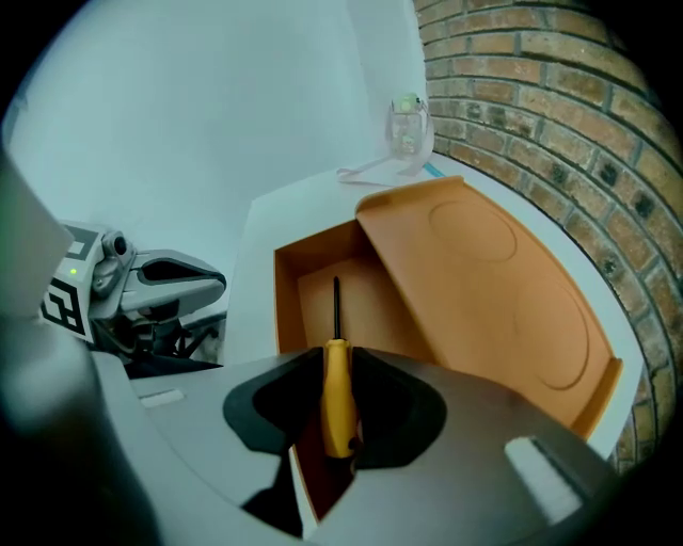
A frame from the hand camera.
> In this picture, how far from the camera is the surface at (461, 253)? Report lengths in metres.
0.10 metres
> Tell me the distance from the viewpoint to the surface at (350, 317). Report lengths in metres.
0.16 metres
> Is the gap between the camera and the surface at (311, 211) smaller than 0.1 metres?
no
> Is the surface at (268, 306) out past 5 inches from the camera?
yes
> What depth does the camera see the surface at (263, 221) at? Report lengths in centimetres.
34 centimetres
